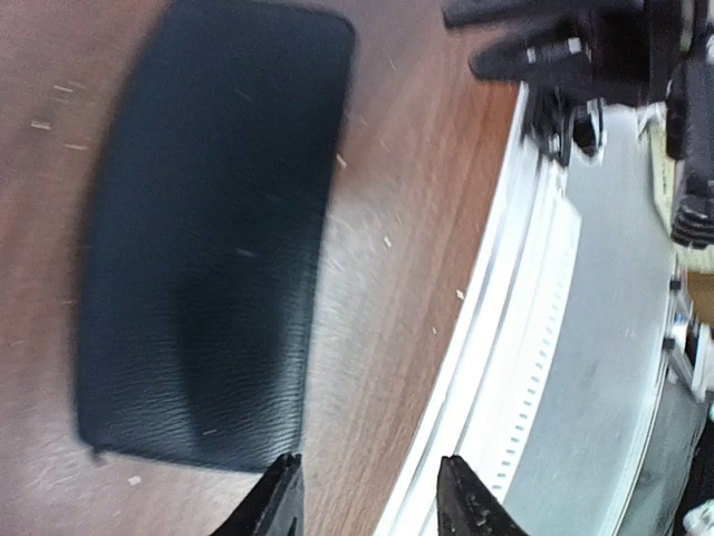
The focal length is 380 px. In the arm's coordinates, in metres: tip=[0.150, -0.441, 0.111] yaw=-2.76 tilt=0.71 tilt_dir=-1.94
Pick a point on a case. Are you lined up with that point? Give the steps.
Case: pixel (211, 246)
Where the gripper would land if lowered straight down: (293, 416)
Gap right in the picture ≈ -0.034 m
Gap up in the picture ≈ 0.069 m
Picture right, in the arm's axes = (cos(yaw), sin(yaw)) = (cos(-2.76), sin(-2.76)) = (-0.928, -0.372)
Picture up, in the arm's axes = (-sin(yaw), cos(yaw)) = (0.372, -0.928)
Move = gap right * picture right + gap up * picture up = -0.034 * (-0.928, -0.372) + 0.069 * (0.372, -0.928) = (0.057, -0.051) m
Target = tip + move = (0.150, -0.441) + (0.057, -0.051) = (0.207, -0.492) m
Distance to move = sqrt(0.057^2 + (-0.051)^2) = 0.076 m
Lined up (within 0.02 m)? 0.076 >= 0.02, so no
